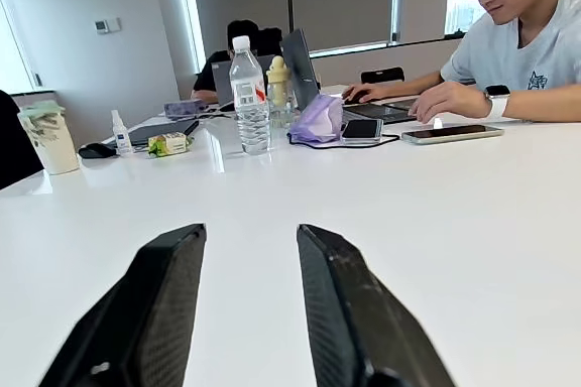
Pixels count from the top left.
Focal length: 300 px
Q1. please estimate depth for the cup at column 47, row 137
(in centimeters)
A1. 61.2 cm.

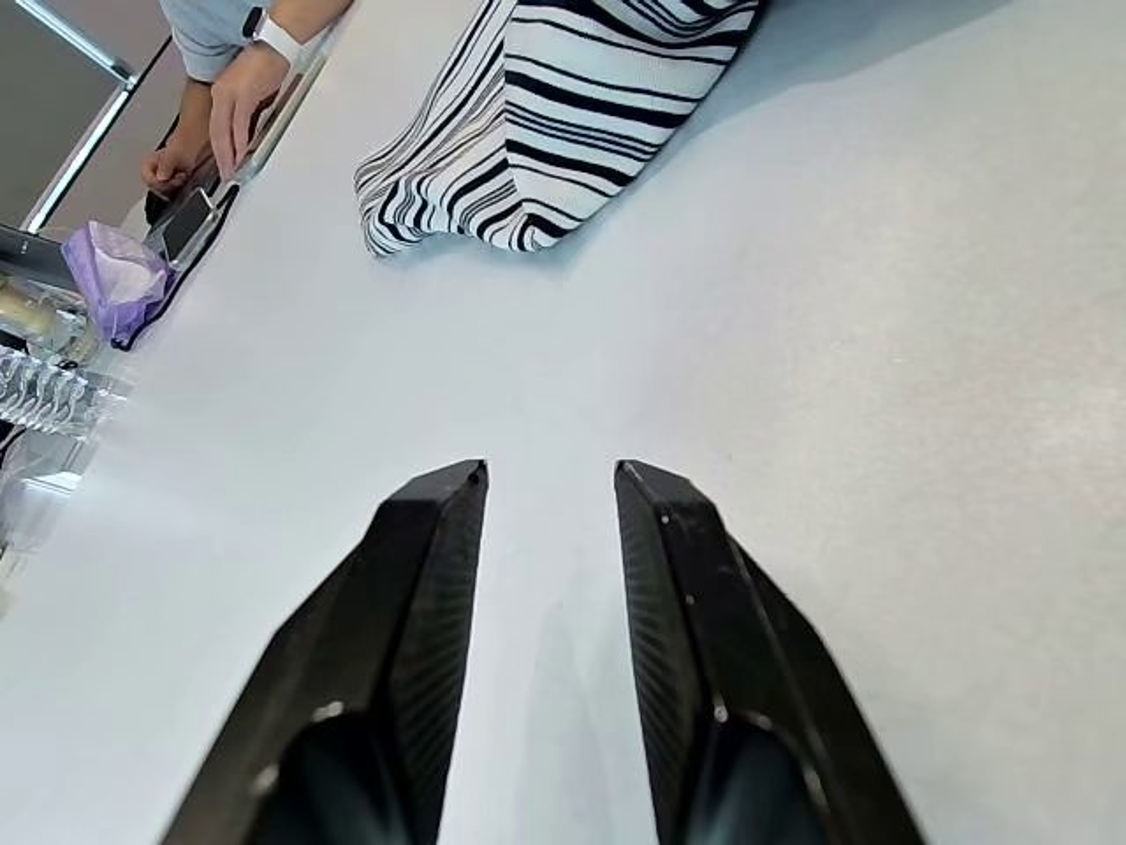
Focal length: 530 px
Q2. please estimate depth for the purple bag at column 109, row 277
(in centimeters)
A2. 54.5 cm.

